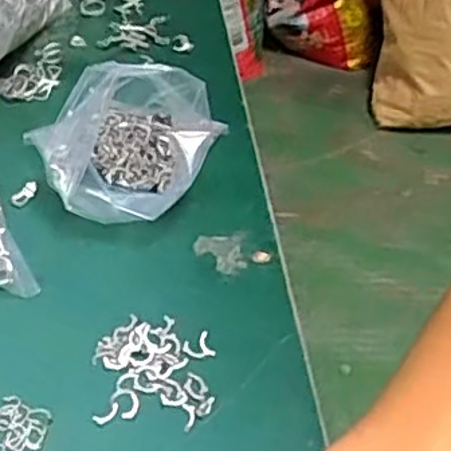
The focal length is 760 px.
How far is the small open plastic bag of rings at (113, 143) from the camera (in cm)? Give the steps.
Endpoints: (25, 135), (221, 135)
Real size ≈ 12.6 cm
Size in the image = 221 - 25 = 196 px
Depth = focal length · real size / size in the image = 760 · 12.6 / 196 = 48.9 cm
